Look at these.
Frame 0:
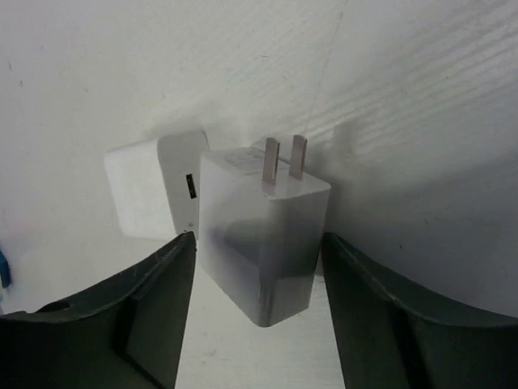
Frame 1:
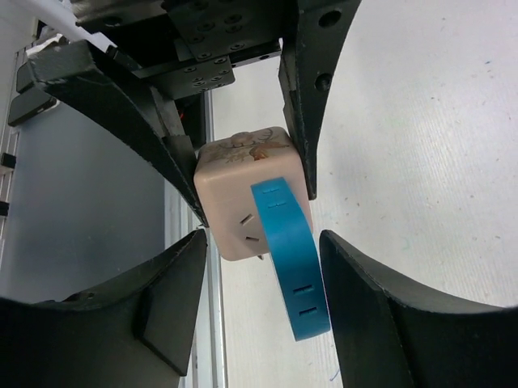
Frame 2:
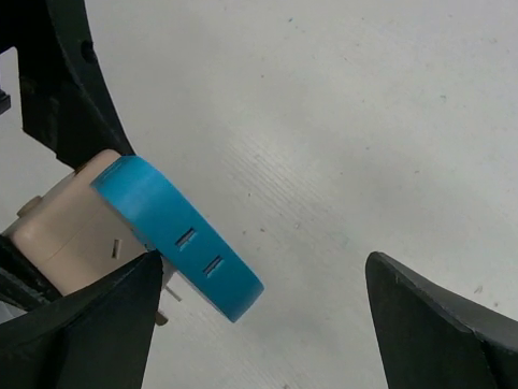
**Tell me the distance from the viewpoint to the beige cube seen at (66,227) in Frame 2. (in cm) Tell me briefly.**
15 cm, roughly.

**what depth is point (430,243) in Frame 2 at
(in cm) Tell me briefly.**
32 cm, roughly.

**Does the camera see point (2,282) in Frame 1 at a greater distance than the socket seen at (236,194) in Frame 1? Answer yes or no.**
Yes

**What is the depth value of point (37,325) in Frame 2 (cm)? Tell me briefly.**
Around 8 cm.

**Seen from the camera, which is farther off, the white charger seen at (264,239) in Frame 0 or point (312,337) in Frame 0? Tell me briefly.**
Point (312,337) in Frame 0.

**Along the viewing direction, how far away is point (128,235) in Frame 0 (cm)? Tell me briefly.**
Roughly 20 cm.

